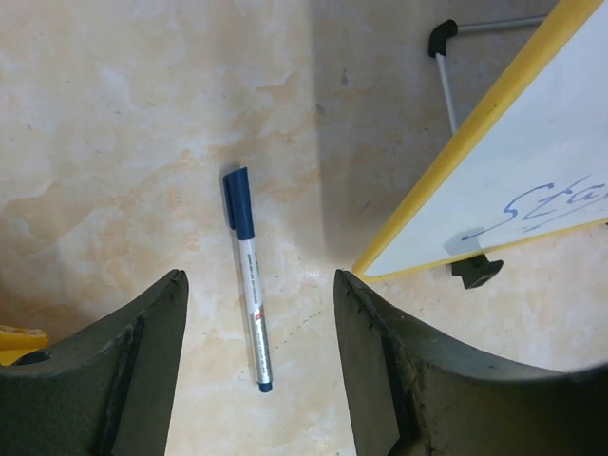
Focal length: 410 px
Input: How far forward until the jaws are level with the whiteboard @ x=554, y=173 in inches? Answer in a sentence.
Output: The whiteboard lies ahead of the gripper tips, along the gripper axis, by 2.0 in.
Input: You're trying to reach the whiteboard. Move left or right? Answer in a sentence.
Output: To bring the tool in line with the whiteboard, nudge it right.
Input: Is the gripper lined up with the blue cap @ x=235, y=180 to within 1 in?
Output: no
Input: Is the gripper going to be short of the blue cap @ x=235, y=180 even after moving 6 in in the direction it points?
Output: no
